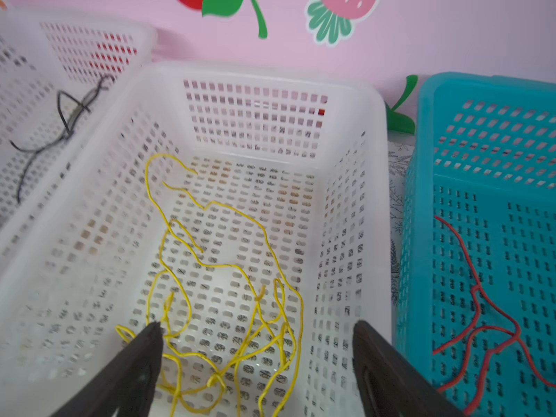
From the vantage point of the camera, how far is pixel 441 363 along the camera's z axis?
0.233 m

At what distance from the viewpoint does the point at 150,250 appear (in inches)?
10.28

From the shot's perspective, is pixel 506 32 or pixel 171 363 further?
pixel 506 32

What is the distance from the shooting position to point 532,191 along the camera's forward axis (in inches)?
11.68

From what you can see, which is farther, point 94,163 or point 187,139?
point 187,139

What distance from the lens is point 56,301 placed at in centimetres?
18.0

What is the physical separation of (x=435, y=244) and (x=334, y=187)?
0.413 ft

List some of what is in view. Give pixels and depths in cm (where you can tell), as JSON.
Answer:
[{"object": "teal basket", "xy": [505, 84], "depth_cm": 23.0}, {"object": "yellow cables", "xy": [219, 267]}]

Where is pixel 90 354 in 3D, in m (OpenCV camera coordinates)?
(-0.181, 0.131, 0.211)

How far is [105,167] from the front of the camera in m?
0.211

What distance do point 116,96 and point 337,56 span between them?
0.857ft

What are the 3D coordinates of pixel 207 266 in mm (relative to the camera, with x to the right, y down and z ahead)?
(-79, 60, 255)

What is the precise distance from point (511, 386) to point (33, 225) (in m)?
0.422

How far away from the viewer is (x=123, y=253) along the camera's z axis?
0.237 m

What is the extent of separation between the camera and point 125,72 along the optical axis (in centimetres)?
23.8

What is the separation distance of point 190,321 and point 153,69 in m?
0.256

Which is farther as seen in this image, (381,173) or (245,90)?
(245,90)

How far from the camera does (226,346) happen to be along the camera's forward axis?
0.743ft
